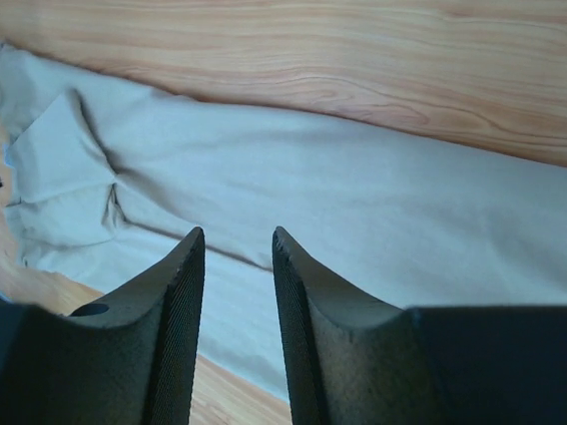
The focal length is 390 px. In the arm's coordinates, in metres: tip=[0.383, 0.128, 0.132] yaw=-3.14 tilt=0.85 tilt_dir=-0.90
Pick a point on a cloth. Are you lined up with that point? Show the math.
Cloth: pixel (127, 164)
Going straight down, the gripper lands at: (347, 181)
Offset right in the image ~ -0.204 m
Offset up in the image ~ -0.012 m, ignoring height (the point only appears above the landing spot because of the viewpoint)
Image right, in the arm's axes = (cos(yaw), sin(yaw)) = (cos(-3.14), sin(-3.14)) = (-1.000, -0.002)
Image up, in the arm's axes = (-sin(yaw), cos(yaw)) = (0.002, -1.000)
Move = offset right * image right + offset up * image up = -0.204 * (-1.000, -0.002) + (-0.012) * (0.002, -1.000) = (0.204, 0.012) m
Goal = tip + move = (0.383, 0.128) + (0.204, 0.012) = (0.587, 0.140) m
Length of the move = sqrt(0.204**2 + 0.012**2) = 0.204 m
Lined up (within 0.02 m)? 0.204 >= 0.02, so no
